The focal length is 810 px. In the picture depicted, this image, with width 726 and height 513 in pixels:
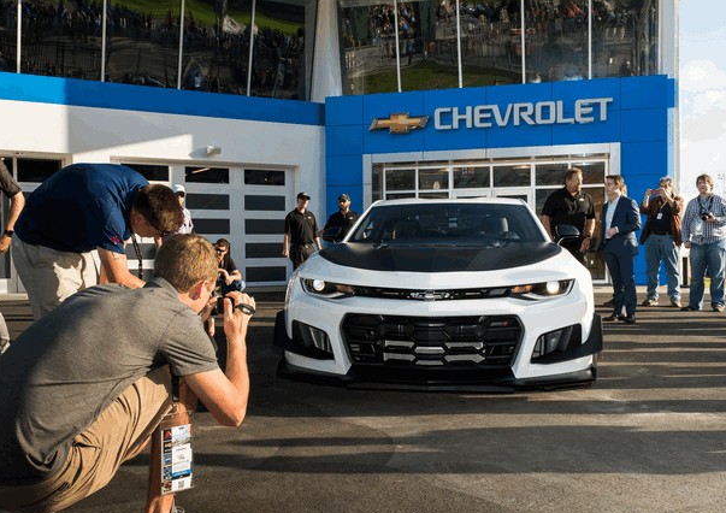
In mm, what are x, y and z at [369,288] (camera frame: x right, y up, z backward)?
(37, -202, -5129)

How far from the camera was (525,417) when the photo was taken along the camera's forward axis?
502cm

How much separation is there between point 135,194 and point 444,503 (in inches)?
82.5

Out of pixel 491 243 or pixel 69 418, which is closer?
pixel 69 418

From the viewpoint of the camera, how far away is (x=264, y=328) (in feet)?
32.0

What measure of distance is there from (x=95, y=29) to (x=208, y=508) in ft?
52.8

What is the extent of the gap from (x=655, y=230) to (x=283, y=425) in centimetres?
885

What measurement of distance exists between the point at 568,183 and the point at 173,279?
7.33 m

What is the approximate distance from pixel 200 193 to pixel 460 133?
595 cm

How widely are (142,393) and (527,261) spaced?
11.1ft

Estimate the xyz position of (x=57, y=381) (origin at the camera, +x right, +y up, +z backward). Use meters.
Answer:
(-0.89, -0.36, -2.34)

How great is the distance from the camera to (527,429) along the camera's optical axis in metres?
4.70

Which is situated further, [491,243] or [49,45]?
[49,45]

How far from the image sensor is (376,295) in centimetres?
510

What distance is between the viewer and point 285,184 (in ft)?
61.8

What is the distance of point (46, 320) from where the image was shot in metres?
2.47

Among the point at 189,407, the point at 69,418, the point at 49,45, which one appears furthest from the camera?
the point at 49,45

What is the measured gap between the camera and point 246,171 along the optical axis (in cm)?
1831

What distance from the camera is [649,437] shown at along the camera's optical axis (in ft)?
14.8

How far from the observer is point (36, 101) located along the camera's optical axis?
15.7m

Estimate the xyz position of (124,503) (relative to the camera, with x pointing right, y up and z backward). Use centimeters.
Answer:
(-101, -104, -339)

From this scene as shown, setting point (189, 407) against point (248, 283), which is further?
point (248, 283)

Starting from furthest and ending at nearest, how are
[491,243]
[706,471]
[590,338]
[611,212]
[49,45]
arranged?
[49,45]
[611,212]
[491,243]
[590,338]
[706,471]
